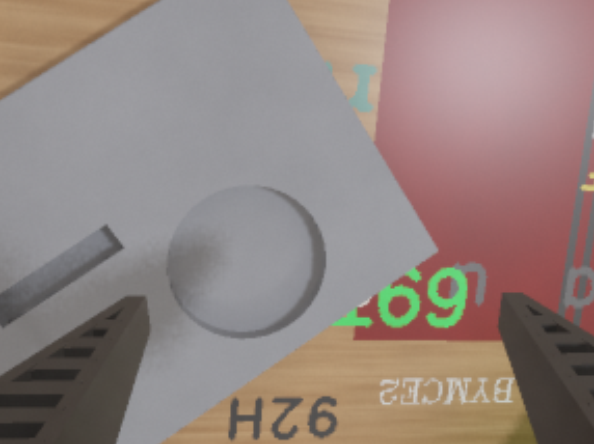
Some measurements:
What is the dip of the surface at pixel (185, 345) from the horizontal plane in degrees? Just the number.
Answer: 0
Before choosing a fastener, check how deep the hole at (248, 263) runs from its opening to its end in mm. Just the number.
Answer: 6
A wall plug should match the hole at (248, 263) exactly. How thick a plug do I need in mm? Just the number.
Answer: 51
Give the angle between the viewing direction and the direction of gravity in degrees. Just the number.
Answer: 16
